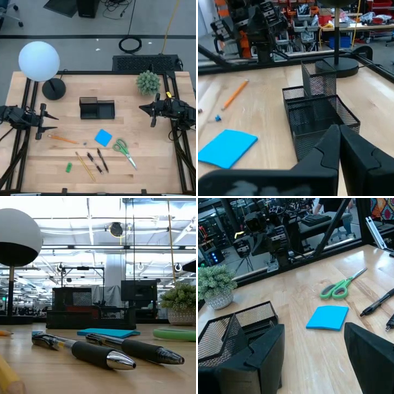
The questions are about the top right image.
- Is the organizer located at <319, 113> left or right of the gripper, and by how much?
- left: 1.2 cm
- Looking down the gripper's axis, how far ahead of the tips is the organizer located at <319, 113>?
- 24.0 cm
